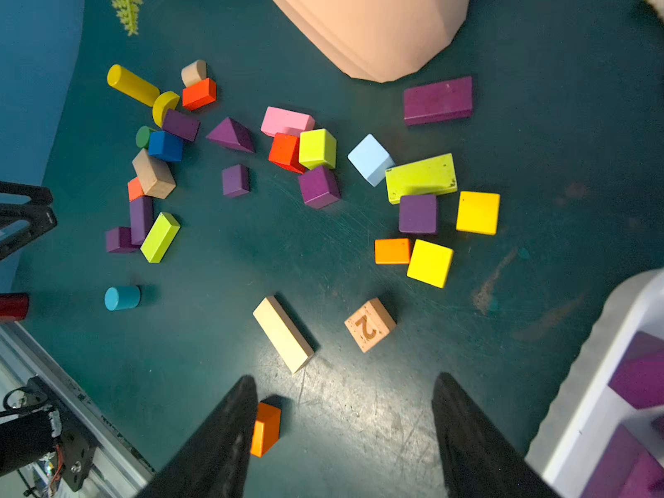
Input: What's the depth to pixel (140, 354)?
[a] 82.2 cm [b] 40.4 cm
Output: [b] 40.4 cm
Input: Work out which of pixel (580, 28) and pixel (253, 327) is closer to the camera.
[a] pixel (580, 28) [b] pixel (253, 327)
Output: [a] pixel (580, 28)
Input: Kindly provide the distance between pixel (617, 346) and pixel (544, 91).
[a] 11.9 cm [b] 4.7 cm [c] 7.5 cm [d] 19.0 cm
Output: [d] 19.0 cm
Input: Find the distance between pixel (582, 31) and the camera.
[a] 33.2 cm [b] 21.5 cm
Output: [b] 21.5 cm
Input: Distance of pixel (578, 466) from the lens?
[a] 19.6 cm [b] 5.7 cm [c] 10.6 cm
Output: [a] 19.6 cm
